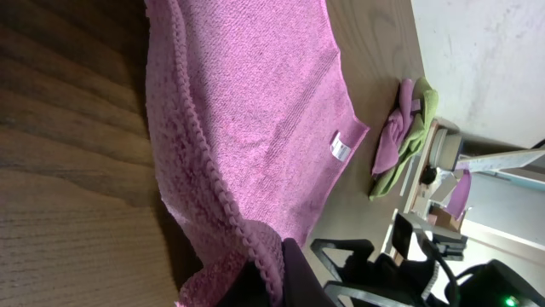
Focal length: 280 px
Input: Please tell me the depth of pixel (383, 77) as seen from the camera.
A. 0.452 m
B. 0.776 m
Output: A
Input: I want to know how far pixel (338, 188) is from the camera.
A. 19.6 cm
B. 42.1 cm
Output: B
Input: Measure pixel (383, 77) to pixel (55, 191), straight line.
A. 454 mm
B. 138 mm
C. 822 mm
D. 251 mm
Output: A
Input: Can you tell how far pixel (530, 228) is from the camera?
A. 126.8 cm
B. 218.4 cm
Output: B
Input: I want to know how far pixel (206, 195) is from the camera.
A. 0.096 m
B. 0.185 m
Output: A
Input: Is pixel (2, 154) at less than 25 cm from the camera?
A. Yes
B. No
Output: A
